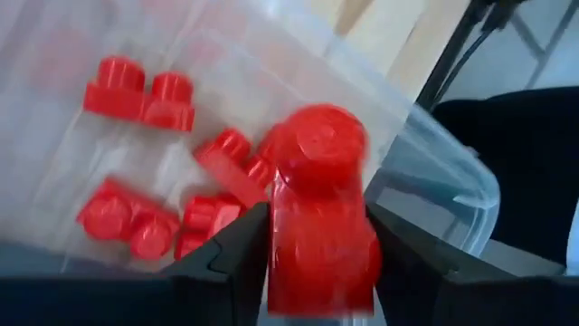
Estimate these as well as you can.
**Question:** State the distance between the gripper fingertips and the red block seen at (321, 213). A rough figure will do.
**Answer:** Approximately 0.03 m

